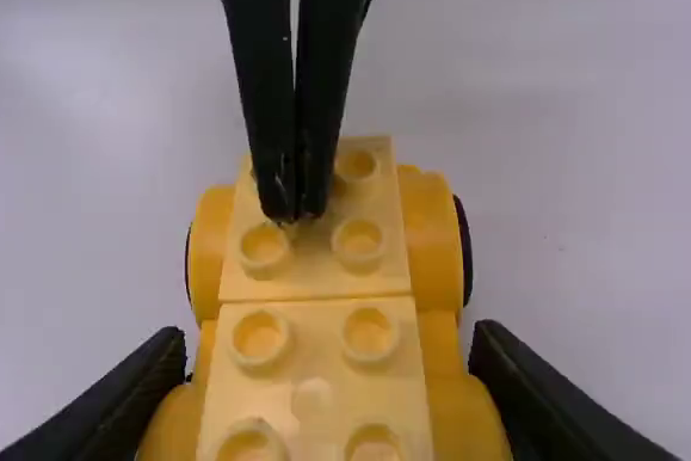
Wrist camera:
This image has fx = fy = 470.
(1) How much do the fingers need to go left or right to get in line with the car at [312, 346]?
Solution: Left 0.4 centimetres.
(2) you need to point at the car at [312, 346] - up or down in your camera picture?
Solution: Up.
